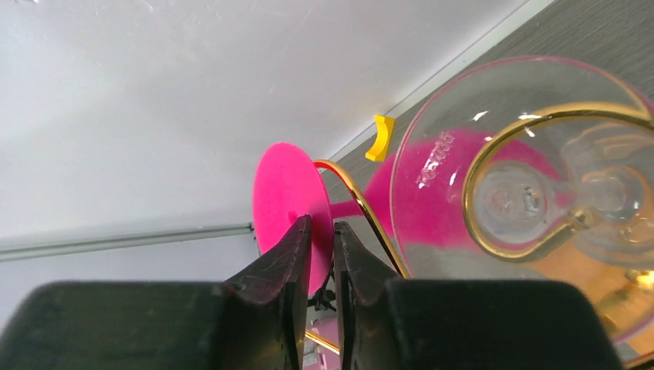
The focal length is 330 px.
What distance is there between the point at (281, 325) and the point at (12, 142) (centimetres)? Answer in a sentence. I get 54.5 centimetres.
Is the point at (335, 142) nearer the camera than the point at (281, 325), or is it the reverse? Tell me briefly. The point at (281, 325).
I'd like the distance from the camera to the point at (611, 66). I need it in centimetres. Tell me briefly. 33.2 centimetres.
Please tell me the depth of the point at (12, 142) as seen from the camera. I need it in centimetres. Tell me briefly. About 42.5 centimetres from the camera.
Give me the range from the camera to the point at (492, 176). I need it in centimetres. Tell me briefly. Somewhere near 8.5 centimetres.
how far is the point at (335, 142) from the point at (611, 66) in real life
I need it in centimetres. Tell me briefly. approx 42.2 centimetres
